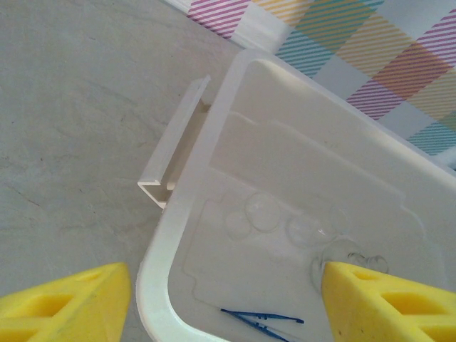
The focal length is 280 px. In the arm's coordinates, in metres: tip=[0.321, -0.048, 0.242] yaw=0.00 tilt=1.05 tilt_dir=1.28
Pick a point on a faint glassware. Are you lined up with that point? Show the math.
Faint glassware: pixel (343, 249)
Where the gripper would land if lowered vertically: (123, 315)
Error right in the image ~ 0.283 m
Error up in the image ~ 0.085 m
Image right, in the arm's axes = (cos(yaw), sin(yaw)) = (cos(0.00), sin(0.00)) = (1.000, 0.000)
Image up, in the arm's axes = (-sin(yaw), cos(yaw)) = (0.000, 1.000)
Move = error right * image right + error up * image up = 0.283 * (1.000, 0.000) + 0.085 * (0.000, 1.000) = (0.283, 0.085) m
Goal = tip + move = (0.321, -0.048) + (0.283, 0.085) = (0.604, 0.037) m
Distance to move = sqrt(0.283**2 + 0.085**2) = 0.295 m
Lined up (within 0.02 m)? 0.295 >= 0.02, so no
